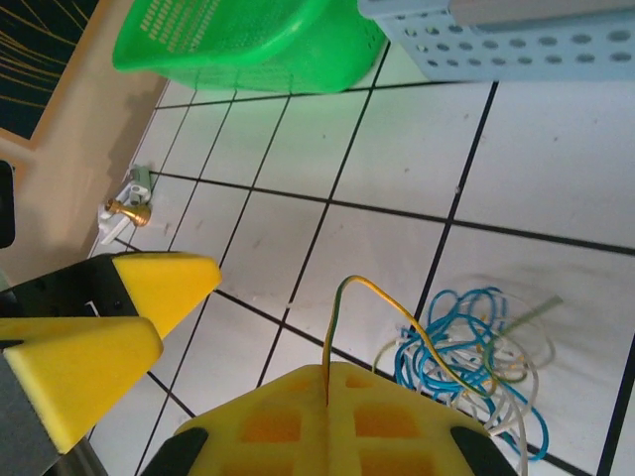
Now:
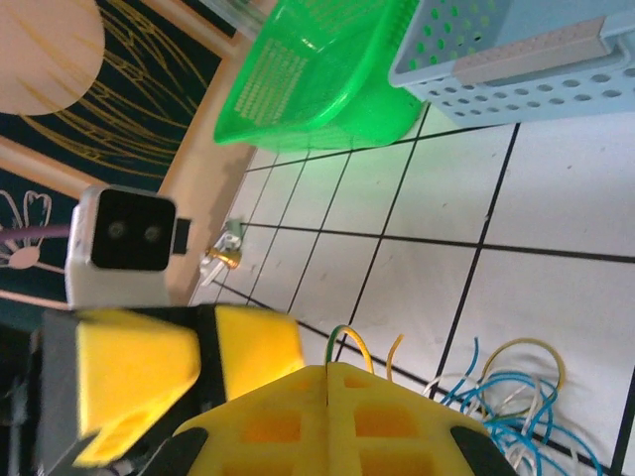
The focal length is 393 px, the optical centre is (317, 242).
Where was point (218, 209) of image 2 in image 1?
[120, 152]
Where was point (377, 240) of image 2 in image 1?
[324, 205]
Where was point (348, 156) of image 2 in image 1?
[286, 101]
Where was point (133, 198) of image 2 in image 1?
moved
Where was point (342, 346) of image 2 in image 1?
[282, 327]
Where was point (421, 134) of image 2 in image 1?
[377, 83]
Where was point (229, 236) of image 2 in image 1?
[136, 187]
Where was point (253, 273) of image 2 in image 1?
[167, 233]
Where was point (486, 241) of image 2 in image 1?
[457, 217]
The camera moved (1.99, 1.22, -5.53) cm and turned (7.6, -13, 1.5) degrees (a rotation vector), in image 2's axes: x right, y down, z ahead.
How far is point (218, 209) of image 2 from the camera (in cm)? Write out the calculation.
Match in image 1: (120, 152)
Lens distortion: small
With the camera's turn undone = (120, 152) rotated by (-7.6, 13, -1.5) degrees = (223, 214)
Disparity in x = 223 - 218 = 5 px, too small to triangulate
Depth ≈ 76.2 cm
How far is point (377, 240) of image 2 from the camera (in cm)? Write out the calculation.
Match in image 1: (324, 205)
Lens distortion: small
With the camera's turn undone = (324, 205) rotated by (-7.6, 13, -1.5) degrees = (415, 256)
Disparity in x = 415 - 377 = 38 px
Pixels from centre = 415 - 317 = 98 px
Depth = (focal length × move right - pixels from centre × move ahead) / disparity = (393 × 1.99 - 98 × (-5.53)) / 38 = (782.07 - (-541.94)) / 38 = 1324.01 / 38 = 34.8 cm
